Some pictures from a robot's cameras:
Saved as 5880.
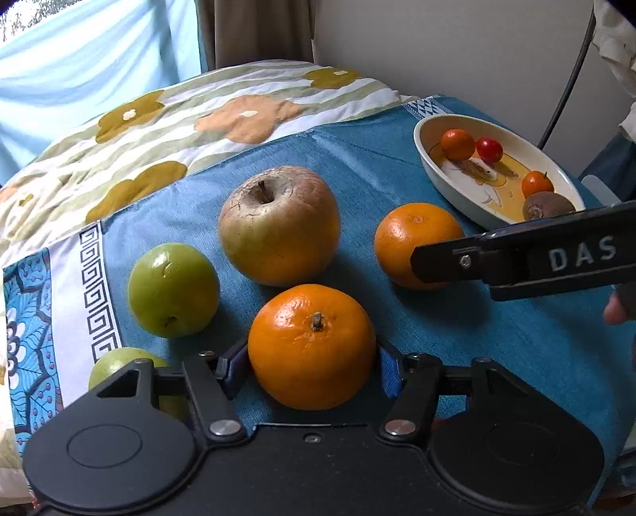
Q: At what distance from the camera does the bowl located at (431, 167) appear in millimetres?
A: 217
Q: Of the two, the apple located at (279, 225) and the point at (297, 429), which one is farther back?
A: apple located at (279, 225)
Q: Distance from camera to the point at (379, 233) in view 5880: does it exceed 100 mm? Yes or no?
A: Yes
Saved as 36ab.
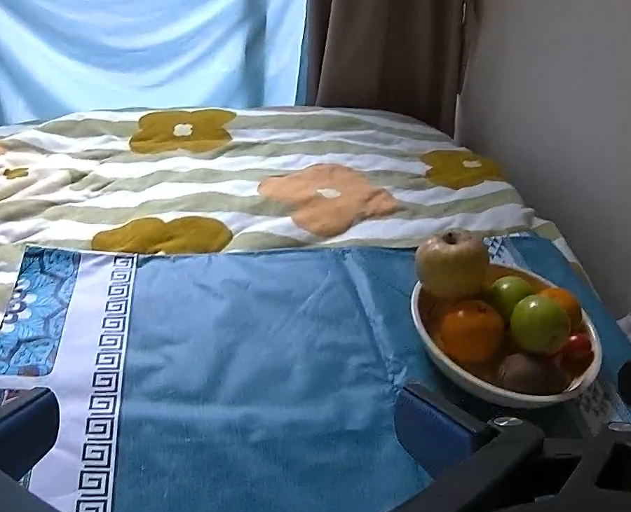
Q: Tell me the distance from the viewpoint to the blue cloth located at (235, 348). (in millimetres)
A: 464
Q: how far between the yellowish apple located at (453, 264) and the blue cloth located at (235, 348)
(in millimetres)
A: 212
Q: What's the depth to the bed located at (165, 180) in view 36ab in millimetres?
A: 1122
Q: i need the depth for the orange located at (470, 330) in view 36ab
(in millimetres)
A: 449
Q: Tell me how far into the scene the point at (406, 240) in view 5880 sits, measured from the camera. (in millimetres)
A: 164
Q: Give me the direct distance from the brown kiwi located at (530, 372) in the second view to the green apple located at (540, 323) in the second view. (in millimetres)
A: 43
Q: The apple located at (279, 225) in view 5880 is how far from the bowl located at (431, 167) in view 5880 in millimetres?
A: 146
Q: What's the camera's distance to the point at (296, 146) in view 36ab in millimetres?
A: 1305
